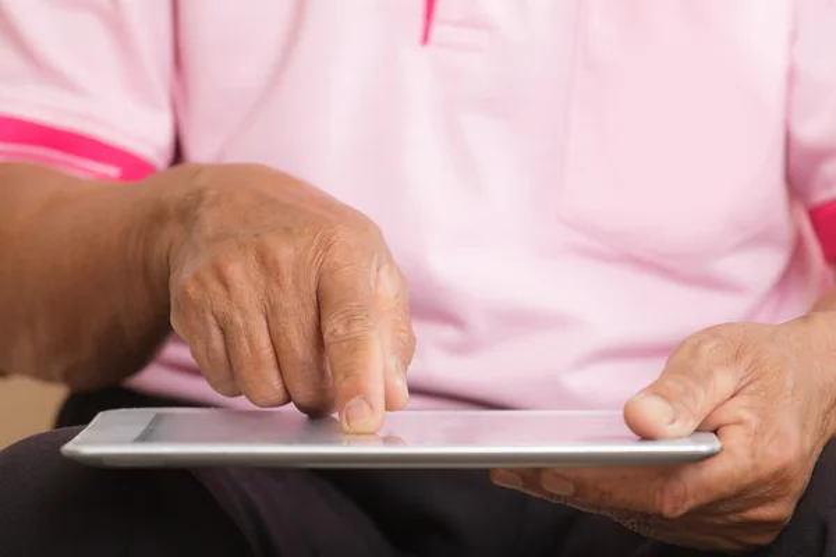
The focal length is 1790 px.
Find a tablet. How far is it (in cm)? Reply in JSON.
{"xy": [379, 447], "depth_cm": 63.1}
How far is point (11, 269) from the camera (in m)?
0.861
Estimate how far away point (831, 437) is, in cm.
83.1
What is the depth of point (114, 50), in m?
0.926
